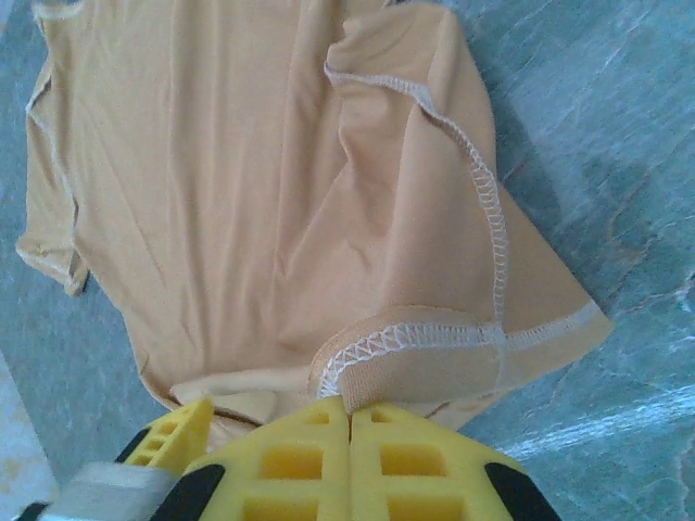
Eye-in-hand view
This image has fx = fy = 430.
Which lies at a shorter distance from the camera: the t-shirt near (250, 185) or pixel (292, 402)? Return JSON.
Answer: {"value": "pixel (292, 402)"}
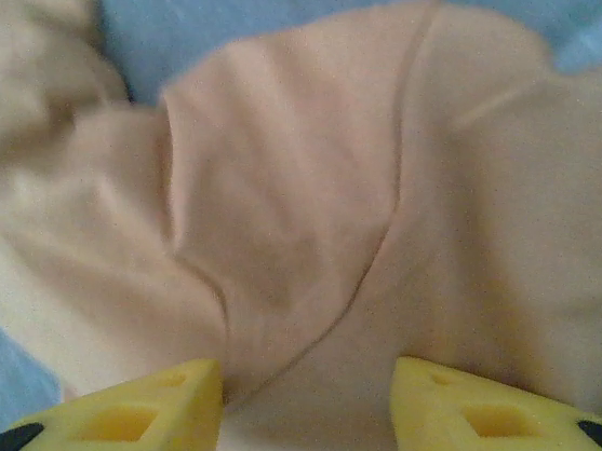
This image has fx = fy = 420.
Which lies at a shorter distance from the camera: the t-shirt near (313, 179) or pixel (2, 264)? Return JSON.
Answer: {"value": "t-shirt near (313, 179)"}
